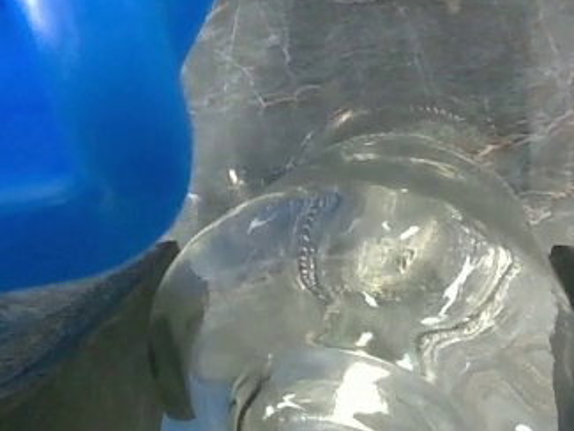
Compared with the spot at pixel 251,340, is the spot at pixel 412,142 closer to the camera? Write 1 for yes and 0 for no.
0
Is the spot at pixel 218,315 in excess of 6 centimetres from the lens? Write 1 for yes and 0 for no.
1
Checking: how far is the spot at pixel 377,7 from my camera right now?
Roughly 13.4 centimetres.
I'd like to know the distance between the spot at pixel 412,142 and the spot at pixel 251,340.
That's roughly 5.9 centimetres.
